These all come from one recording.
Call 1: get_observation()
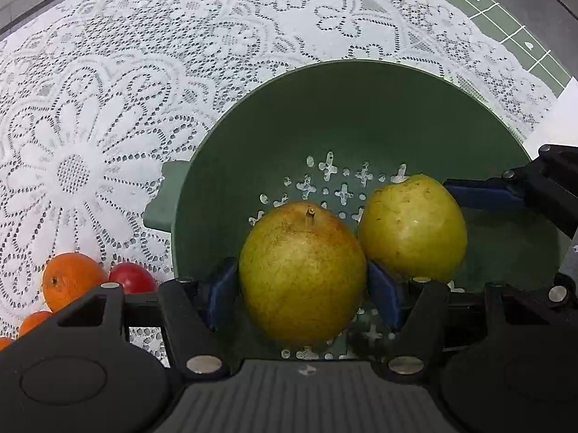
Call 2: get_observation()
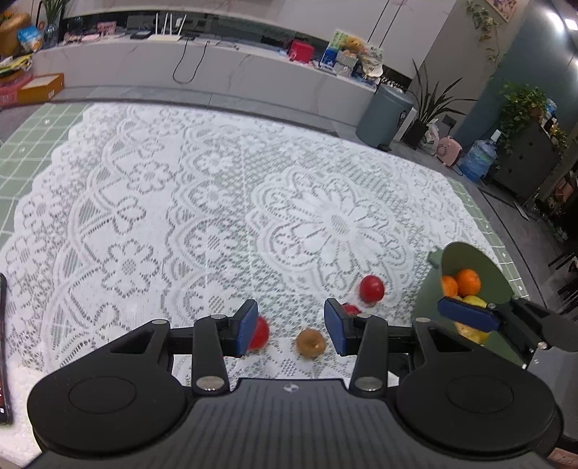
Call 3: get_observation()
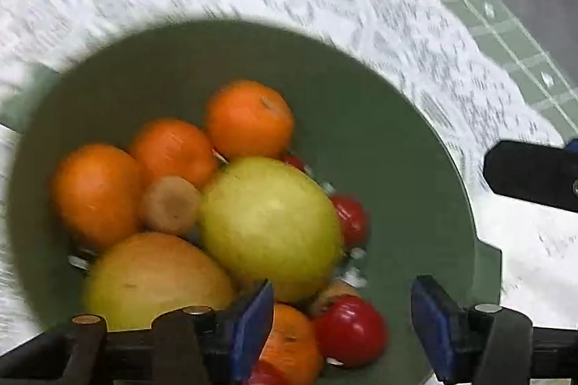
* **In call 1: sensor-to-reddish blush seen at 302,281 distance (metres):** 0.12
